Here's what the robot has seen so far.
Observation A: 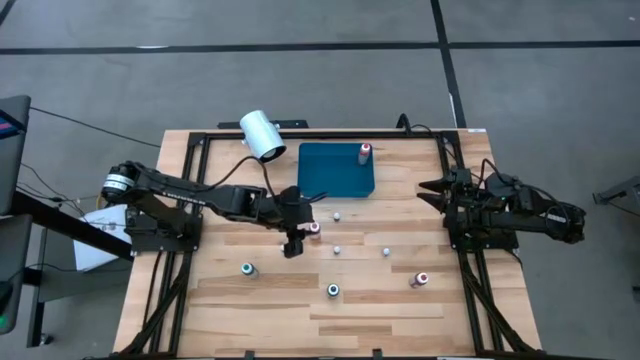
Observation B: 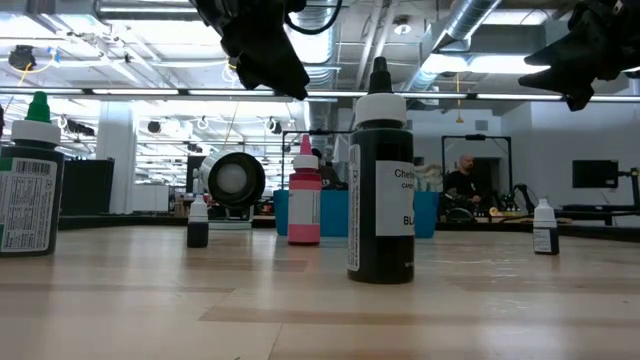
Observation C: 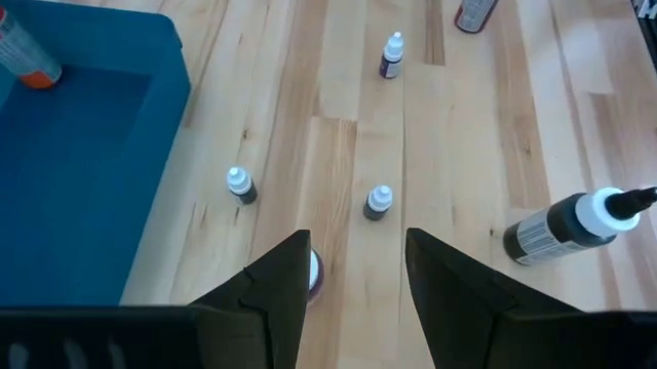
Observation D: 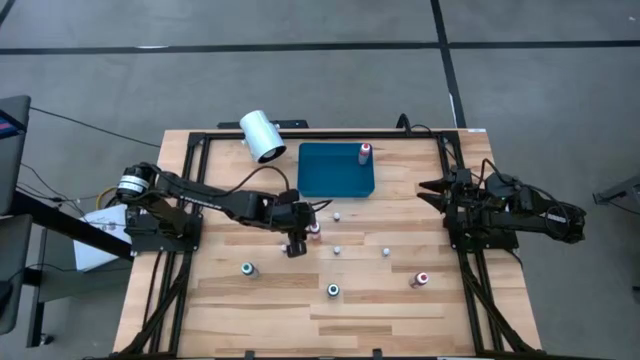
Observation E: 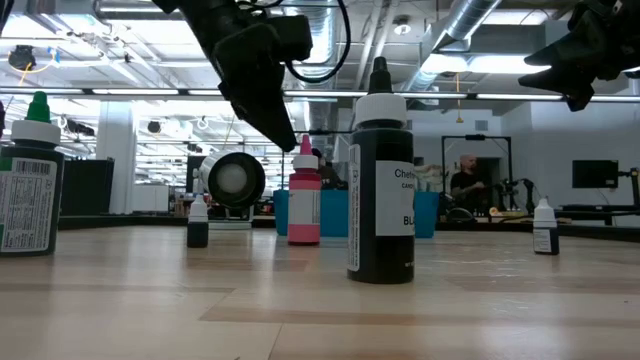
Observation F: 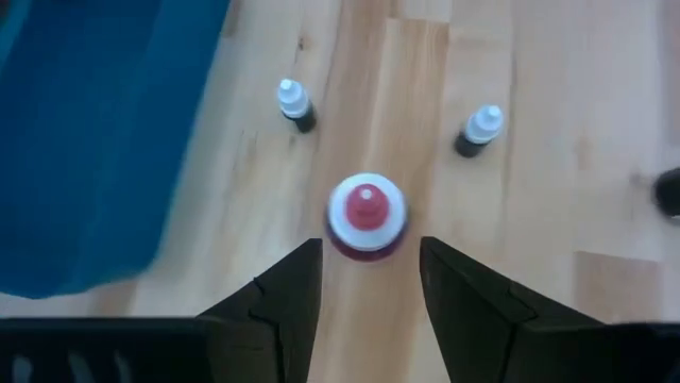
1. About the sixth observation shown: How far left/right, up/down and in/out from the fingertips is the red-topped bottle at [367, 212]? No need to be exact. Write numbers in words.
Left: two millimetres, then up: nine millimetres, then forward: thirteen millimetres
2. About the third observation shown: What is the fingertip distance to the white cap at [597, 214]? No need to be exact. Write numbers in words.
One hundred sixty-nine millimetres
